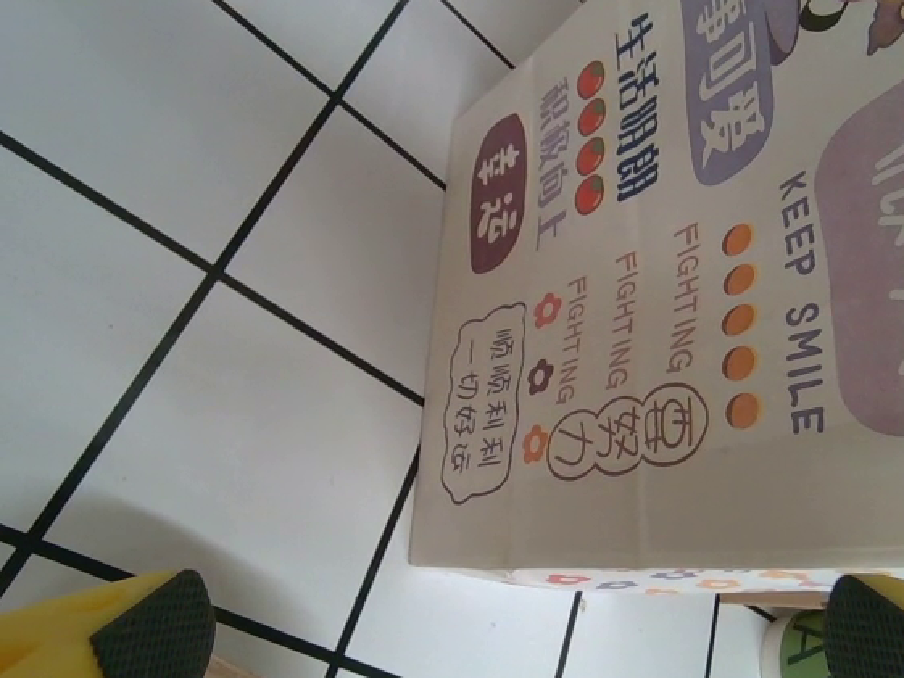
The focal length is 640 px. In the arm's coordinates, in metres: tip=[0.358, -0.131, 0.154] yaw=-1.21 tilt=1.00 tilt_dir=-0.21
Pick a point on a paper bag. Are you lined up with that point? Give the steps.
Paper bag: at (722, 301)
Going straight down, the gripper lands at: (222, 592)
Offset right in the picture ~ 0.068 m
Offset up in the picture ~ 0.070 m
Picture right, in the arm's axes = (cos(yaw), sin(yaw)) = (cos(-1.21), sin(-1.21)) = (0.353, -0.936)
Picture up, in the arm's axes = (-sin(yaw), cos(yaw)) = (0.936, 0.353)
Move = offset right * picture right + offset up * picture up = 0.068 * (0.353, -0.936) + 0.070 * (0.936, 0.353) = (0.090, -0.039) m
New position = tip + move = (0.358, -0.131) + (0.090, -0.039) = (0.448, -0.170) m
Length of the move = sqrt(0.090**2 + (-0.039)**2) = 0.098 m
Lined up (within 0.02 m)? 0.098 >= 0.02, so no
